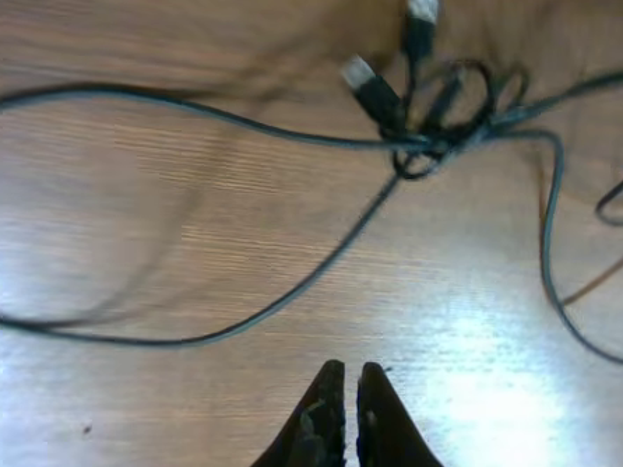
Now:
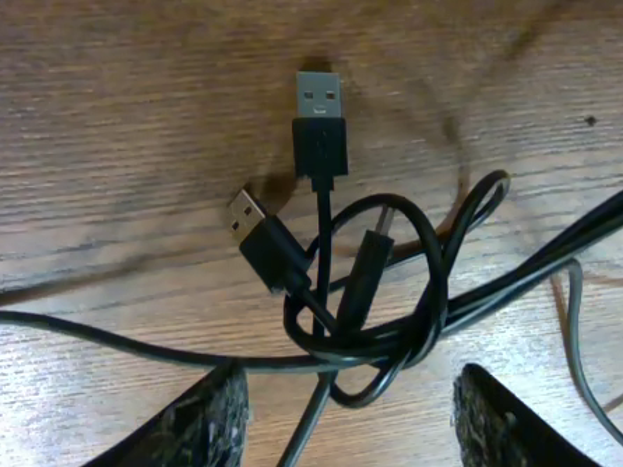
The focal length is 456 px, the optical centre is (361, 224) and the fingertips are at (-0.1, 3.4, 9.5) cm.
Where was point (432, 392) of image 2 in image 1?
[442, 252]
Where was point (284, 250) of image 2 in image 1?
[385, 95]
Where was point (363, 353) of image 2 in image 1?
[434, 136]
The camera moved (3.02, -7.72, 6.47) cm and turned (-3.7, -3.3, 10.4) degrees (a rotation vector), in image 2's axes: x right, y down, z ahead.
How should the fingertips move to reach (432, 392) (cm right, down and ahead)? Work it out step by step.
In image 1: (442, 252)
Lens distortion: small
With the camera's turn undone = (442, 252) rotated by (3.7, 3.3, -10.4) degrees = (470, 205)
Parallax in y = 205 - 392 = -187 px
Pixels from centre = 205 - 224 = -19 px
Depth = (focal length * move down - pixels from centre * move ahead) / parallax = (456 * (-7.72) - (-19) * 6.47) / (-187) = (-3520.32 - (-122.93)) / (-187) = -3397.39 / (-187) = 18.2 cm
Right of the camera = (x - centre x) * depth / focal length = (432 - 361) * 18.2 / 456 = 2.8 cm
Down from the camera = (y - centre y) * depth / focal length = (392 - 224) * 18.2 / 456 = 6.7 cm
Offset = (right, down, depth) - fingertips = (2.8, 6.7, 18.2) - (-0.1, 3.4, 9.5) = (2.9, 3.3, 8.7) cm
If I closed now, would that point be between the fingertips? no
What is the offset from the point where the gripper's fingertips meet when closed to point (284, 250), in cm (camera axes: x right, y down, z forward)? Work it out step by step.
In image 1: (385, 95)
Lens distortion: small
With the camera's turn undone = (385, 95) rotated by (3.7, 3.3, -10.4) degrees = (385, 58)
Parallax in y = 58 - 250 = -192 px
Pixels from centre = 58 - 224 = -166 px
Depth = (focal length * move down - pixels from centre * move ahead) / parallax = (456 * (-7.72) - (-166) * 6.47) / (-192) = (-3520.32 - (-1074.02)) / (-192) = -2446.3 / (-192) = 12.7 cm
Right of the camera = (x - centre x) * depth / focal length = (284 - 361) * 12.7 / 456 = -2.1 cm
Down from the camera = (y - centre y) * depth / focal length = (250 - 224) * 12.7 / 456 = 0.7 cm
Offset = (right, down, depth) - fingertips = (-2.1, 0.7, 12.7) - (-0.1, 3.4, 9.5) = (-2.0, -2.7, 3.2) cm
If I closed now, would that point be between the fingertips? no
